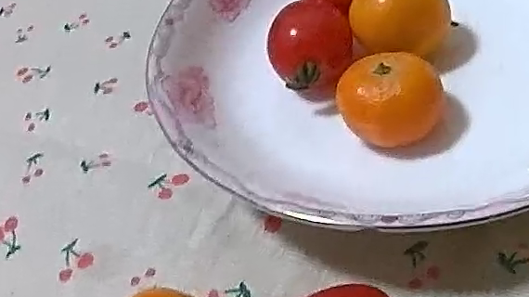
Q1. Determine the physical width of the red tomato at pixel (309, 39). Roughly is fine.
A1. Best guess: 3 cm.

Q2. depth from camera for the red tomato at pixel (309, 39)
Roughly is fine.
A2. That's 23 cm.

